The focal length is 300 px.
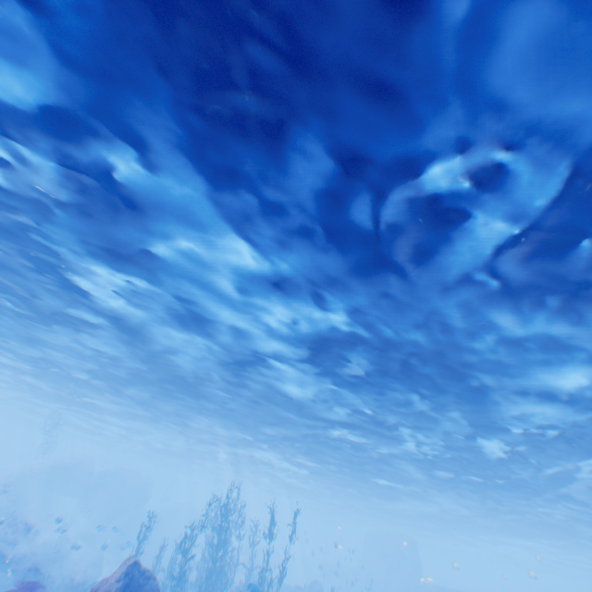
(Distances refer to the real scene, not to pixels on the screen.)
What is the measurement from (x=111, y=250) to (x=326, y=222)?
26.5 ft

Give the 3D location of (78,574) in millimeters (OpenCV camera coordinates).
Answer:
(-18249, 23363, 24797)

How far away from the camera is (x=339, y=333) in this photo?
11.6 metres

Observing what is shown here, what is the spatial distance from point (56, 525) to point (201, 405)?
42.7 metres

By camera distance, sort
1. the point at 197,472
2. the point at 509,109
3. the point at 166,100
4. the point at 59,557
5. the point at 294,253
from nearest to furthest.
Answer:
1. the point at 509,109
2. the point at 166,100
3. the point at 294,253
4. the point at 59,557
5. the point at 197,472

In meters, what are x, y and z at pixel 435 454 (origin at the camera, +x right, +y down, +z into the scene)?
(9.27, 10.57, 19.72)

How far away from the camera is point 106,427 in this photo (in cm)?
3928

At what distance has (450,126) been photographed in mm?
5691

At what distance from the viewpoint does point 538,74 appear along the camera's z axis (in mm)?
4883

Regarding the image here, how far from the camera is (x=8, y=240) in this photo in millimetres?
11742

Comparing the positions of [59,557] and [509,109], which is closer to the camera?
[509,109]

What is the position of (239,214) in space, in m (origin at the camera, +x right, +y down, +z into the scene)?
(-1.60, -2.30, 8.33)

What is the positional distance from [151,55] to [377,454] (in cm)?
2530

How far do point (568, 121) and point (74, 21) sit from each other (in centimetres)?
940

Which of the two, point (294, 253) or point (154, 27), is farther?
point (294, 253)

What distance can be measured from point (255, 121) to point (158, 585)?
1410 cm

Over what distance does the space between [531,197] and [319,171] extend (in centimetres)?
460

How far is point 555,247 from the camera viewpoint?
7066 mm

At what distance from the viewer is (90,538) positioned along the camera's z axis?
105 feet

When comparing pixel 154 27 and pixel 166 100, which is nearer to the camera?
pixel 154 27

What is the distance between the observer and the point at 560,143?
5.53m

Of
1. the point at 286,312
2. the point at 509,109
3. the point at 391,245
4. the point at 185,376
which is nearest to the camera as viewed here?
the point at 509,109

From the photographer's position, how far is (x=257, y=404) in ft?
65.2
